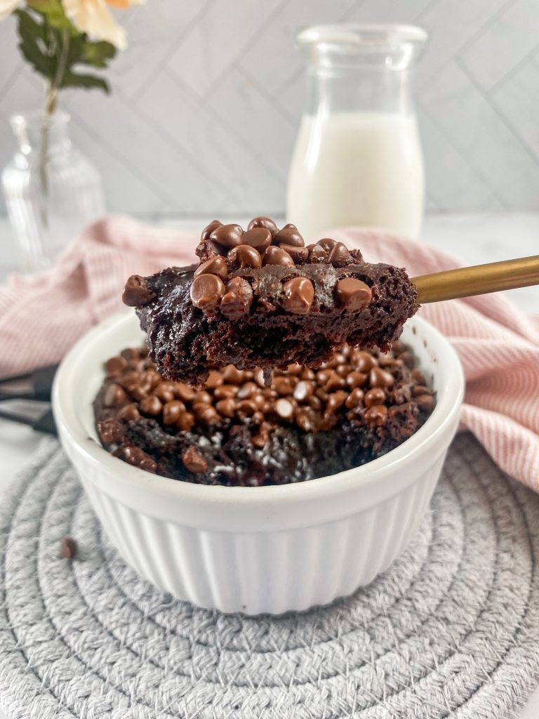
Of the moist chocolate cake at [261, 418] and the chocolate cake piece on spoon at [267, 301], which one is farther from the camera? Of the pair the chocolate cake piece on spoon at [267, 301] and the moist chocolate cake at [261, 418], the one farther out is the moist chocolate cake.
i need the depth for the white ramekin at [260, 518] Measured from the camera, the white ramekin at [260, 518] is 0.207 m away.
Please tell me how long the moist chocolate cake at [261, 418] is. Based on the photo, the length of the moist chocolate cake at [261, 418] is estimated at 0.081 m.
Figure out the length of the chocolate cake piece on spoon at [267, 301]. In real life, the chocolate cake piece on spoon at [267, 301] is about 0.060 m long.
